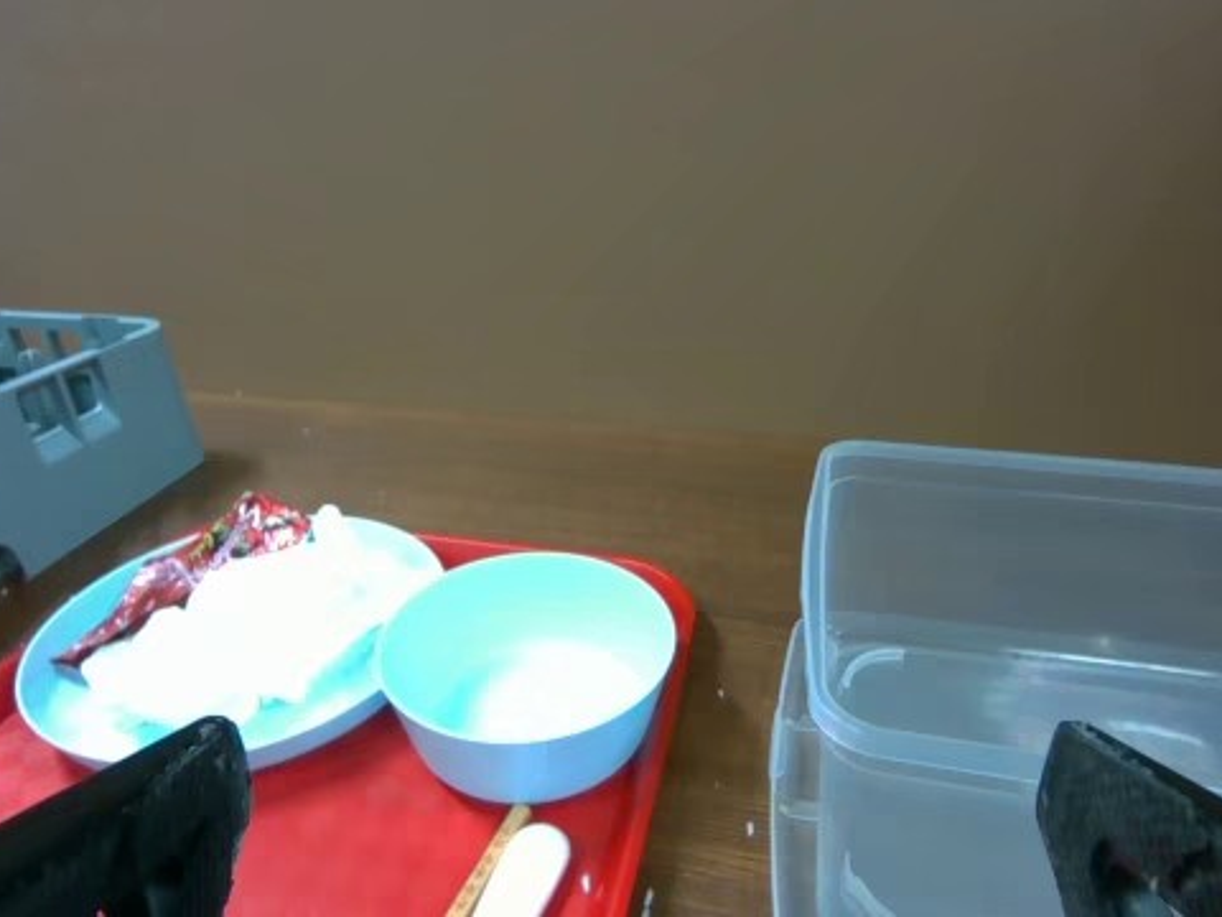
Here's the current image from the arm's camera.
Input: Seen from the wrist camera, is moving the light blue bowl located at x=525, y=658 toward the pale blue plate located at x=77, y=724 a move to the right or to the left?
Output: left
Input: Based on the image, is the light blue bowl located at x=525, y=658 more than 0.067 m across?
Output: yep
